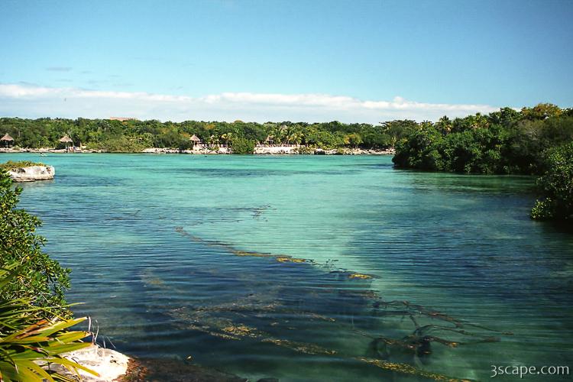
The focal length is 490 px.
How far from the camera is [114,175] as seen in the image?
6050 centimetres

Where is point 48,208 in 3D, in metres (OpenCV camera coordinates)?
(-12.80, 0.97, 26.38)

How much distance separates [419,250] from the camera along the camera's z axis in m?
16.2

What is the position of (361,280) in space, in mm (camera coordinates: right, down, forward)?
(1869, 2229, 12180)

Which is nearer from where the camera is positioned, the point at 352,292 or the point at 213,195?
the point at 352,292

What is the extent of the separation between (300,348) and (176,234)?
464 inches

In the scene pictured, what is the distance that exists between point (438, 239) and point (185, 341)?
12.7 metres

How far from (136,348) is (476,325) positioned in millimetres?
6052

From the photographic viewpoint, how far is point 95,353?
21.1 ft

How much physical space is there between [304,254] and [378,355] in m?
7.72

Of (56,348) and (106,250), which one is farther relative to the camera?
(106,250)

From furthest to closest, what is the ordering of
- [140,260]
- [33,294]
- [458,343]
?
[140,260]
[458,343]
[33,294]

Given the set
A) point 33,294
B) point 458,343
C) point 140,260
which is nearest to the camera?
point 33,294

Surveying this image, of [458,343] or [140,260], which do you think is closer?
[458,343]

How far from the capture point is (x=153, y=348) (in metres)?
7.74

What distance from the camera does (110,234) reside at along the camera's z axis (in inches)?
722

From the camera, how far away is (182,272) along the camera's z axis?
1261 centimetres

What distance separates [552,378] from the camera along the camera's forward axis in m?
7.20

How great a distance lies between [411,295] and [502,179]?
49.1m

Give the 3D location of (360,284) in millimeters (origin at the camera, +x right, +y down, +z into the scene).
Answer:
(1796, 2257, 11828)

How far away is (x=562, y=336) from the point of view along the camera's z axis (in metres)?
8.75

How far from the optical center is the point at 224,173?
70.5 metres

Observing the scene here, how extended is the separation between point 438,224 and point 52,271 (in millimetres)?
18584
